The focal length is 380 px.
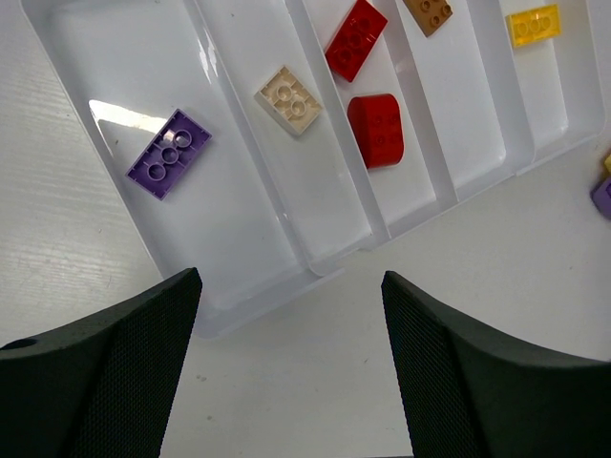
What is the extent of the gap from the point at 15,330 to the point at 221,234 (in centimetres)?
17.1

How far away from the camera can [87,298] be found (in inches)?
11.63

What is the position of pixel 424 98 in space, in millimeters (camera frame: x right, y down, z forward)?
(108, -119, 335)

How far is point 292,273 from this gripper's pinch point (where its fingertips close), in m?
0.195

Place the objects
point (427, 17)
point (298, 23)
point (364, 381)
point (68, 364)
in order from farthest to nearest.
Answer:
point (364, 381)
point (427, 17)
point (298, 23)
point (68, 364)

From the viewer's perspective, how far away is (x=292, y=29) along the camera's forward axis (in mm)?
314

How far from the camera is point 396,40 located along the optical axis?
328 mm

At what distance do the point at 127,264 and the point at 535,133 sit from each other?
1.434 feet

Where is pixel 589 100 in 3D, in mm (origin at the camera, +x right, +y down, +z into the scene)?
(308, -141, 399)

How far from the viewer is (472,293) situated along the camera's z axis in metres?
0.418

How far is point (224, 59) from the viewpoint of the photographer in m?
0.300

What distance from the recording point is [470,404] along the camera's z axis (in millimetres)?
73

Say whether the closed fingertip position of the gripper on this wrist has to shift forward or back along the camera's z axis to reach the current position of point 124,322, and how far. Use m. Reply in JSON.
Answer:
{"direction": "back", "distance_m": 0.059}

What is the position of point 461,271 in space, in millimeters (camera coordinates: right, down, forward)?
(173, 44, 409)

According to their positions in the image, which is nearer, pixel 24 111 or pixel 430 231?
pixel 24 111

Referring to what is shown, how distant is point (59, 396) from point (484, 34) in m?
0.431

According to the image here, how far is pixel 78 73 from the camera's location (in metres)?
0.271

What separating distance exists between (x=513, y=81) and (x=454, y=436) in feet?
1.248

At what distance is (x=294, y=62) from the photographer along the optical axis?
31.9 centimetres

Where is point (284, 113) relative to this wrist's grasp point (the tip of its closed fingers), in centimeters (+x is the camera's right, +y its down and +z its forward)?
(-1.0, -11.3, 15.1)

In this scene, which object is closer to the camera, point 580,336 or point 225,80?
point 225,80

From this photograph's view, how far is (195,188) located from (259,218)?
0.195 ft

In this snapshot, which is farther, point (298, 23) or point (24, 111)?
point (298, 23)

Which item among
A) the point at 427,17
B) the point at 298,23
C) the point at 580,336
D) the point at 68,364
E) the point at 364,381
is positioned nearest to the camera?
the point at 68,364

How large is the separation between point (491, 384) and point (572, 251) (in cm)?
49.6

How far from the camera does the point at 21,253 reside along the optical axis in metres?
0.277

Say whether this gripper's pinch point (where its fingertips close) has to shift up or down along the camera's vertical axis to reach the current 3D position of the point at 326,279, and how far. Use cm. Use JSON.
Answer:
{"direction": "down", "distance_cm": 2.3}
